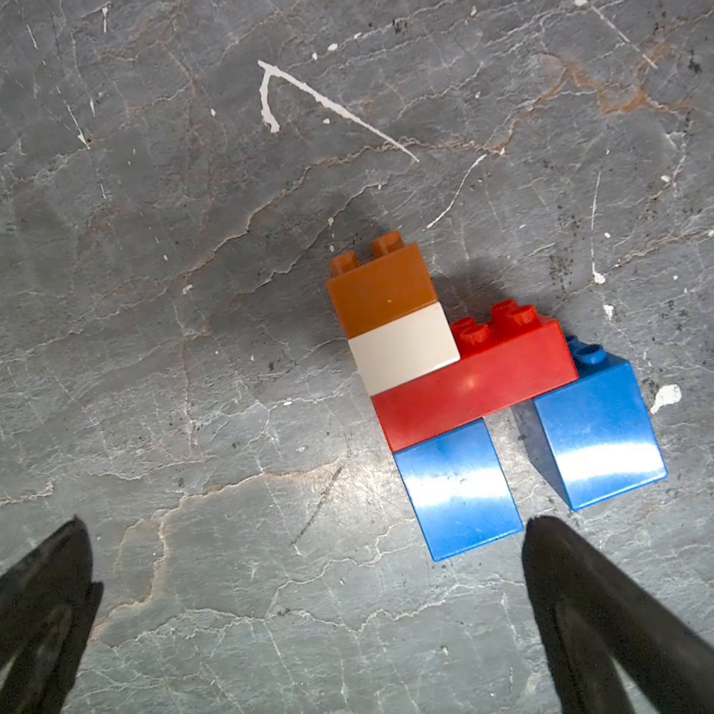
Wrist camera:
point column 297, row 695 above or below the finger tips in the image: Below.
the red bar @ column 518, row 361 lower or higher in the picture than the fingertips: Higher.
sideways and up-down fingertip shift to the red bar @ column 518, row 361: 2.5 inches to the right, then 0.4 inches up.
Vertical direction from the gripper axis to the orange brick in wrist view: Up.
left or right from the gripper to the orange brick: Right.
